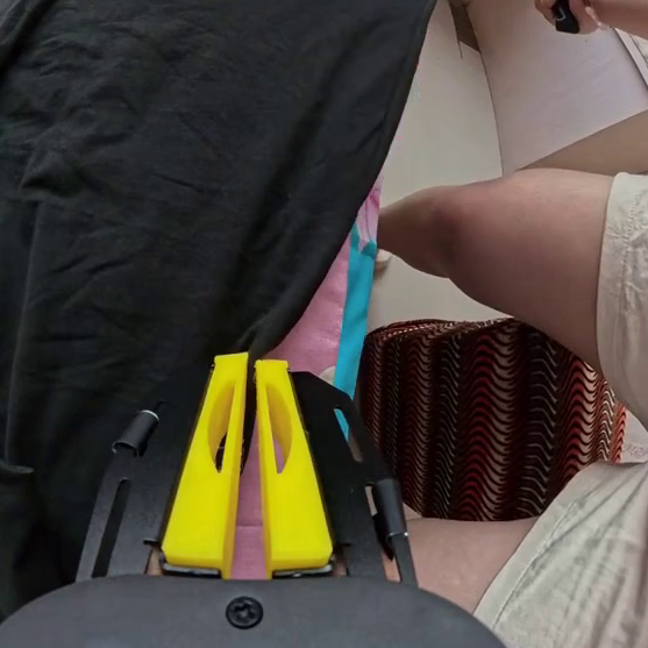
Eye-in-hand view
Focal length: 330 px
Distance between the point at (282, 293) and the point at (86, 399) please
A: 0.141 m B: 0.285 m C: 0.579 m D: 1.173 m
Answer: A: 0.141 m
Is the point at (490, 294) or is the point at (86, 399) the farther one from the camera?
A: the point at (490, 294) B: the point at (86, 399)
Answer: A: the point at (490, 294)
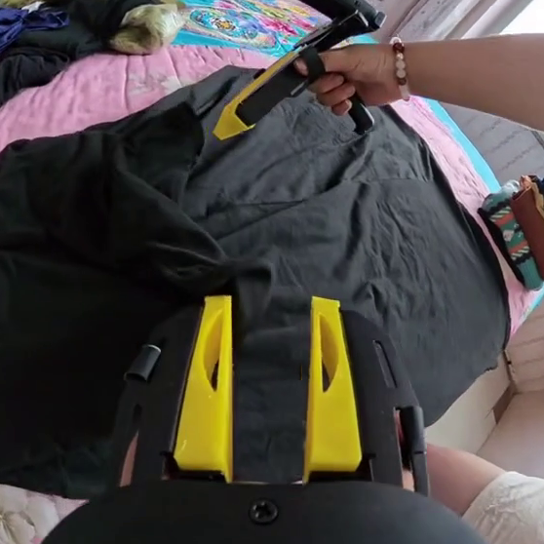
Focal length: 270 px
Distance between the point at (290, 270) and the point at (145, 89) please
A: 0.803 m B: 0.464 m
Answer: B: 0.464 m
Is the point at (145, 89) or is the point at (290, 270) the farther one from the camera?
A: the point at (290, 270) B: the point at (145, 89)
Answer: B: the point at (145, 89)
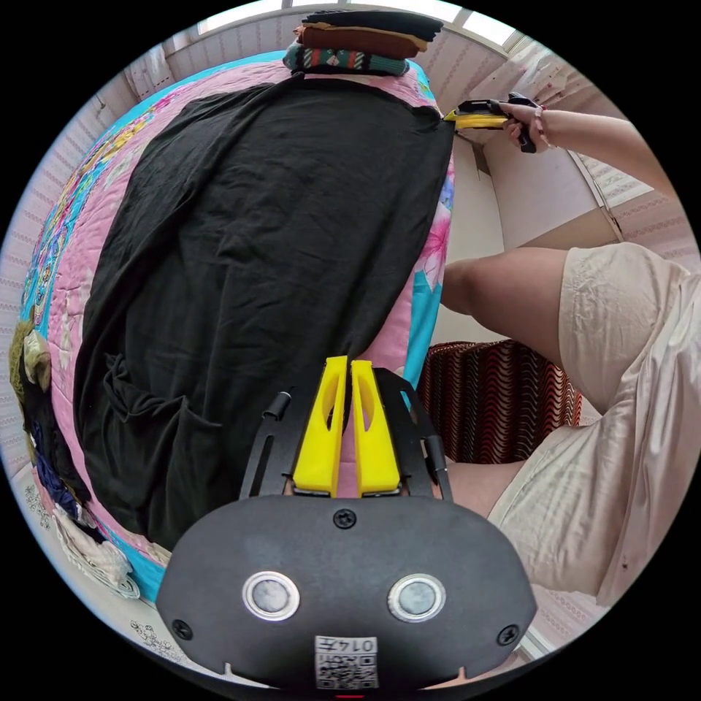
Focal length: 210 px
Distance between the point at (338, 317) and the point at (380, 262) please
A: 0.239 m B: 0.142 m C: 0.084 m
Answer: C: 0.084 m
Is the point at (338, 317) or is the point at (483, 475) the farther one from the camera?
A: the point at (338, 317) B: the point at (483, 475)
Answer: B: the point at (483, 475)
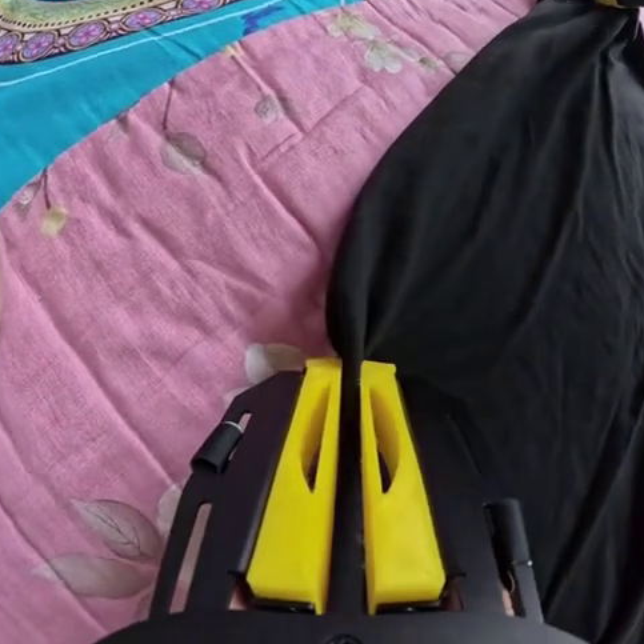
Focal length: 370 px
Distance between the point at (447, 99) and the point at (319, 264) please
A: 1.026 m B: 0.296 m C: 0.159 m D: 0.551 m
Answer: C: 0.159 m
